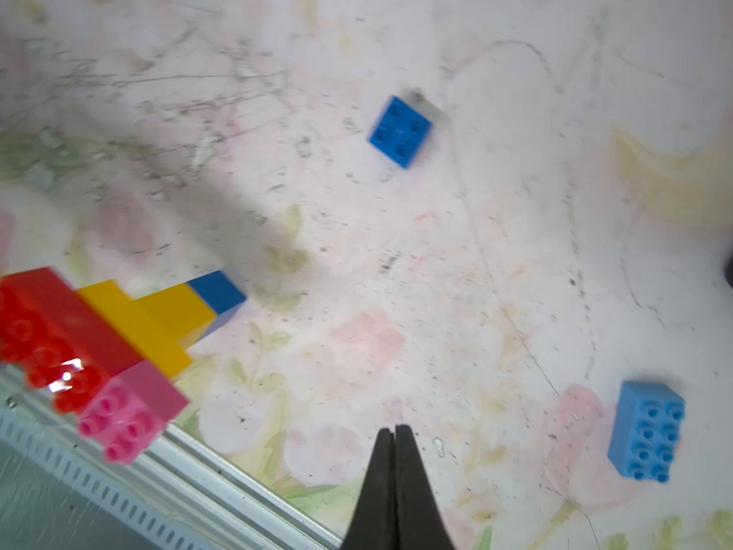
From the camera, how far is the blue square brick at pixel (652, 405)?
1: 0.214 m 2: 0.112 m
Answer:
1
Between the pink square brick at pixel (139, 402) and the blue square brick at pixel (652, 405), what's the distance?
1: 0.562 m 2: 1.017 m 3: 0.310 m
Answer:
3
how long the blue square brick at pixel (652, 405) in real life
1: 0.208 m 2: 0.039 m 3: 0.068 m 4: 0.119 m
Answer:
3
